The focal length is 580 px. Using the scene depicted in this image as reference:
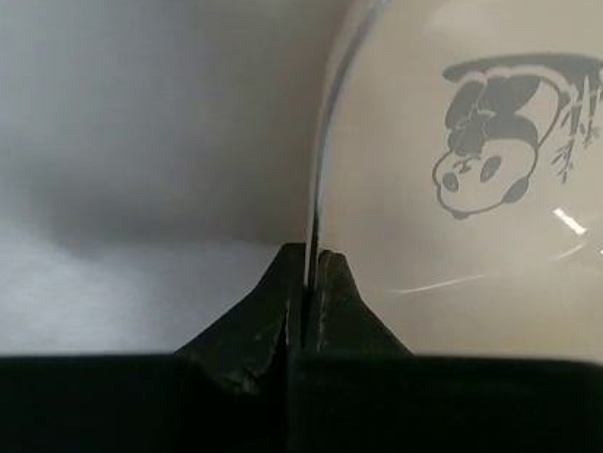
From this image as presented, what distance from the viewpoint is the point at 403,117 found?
146 mm

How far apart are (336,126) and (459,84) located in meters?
0.03

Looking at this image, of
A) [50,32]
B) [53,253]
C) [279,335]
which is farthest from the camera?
[53,253]

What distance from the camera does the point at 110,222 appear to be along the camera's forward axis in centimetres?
13.6

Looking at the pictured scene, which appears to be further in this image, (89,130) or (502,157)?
(502,157)

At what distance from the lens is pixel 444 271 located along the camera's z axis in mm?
176

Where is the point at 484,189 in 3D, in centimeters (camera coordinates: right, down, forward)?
(5.3, -1.1, 16.4)

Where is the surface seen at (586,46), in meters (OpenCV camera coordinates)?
(0.077, -0.049, 0.148)

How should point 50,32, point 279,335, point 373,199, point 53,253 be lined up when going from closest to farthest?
point 279,335
point 50,32
point 53,253
point 373,199

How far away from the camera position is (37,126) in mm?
120

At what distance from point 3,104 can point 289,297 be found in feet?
0.23

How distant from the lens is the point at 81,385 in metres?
0.04

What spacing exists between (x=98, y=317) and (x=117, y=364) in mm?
120

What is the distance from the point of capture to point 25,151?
0.12 meters

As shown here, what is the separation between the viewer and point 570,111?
0.518ft

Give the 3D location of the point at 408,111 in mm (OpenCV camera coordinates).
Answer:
(28, -30, 146)

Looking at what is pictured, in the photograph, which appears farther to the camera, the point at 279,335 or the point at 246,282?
the point at 246,282

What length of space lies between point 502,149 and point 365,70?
0.05 metres

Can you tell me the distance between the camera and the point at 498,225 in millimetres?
173

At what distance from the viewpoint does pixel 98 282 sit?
0.14 m

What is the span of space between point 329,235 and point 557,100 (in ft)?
0.24
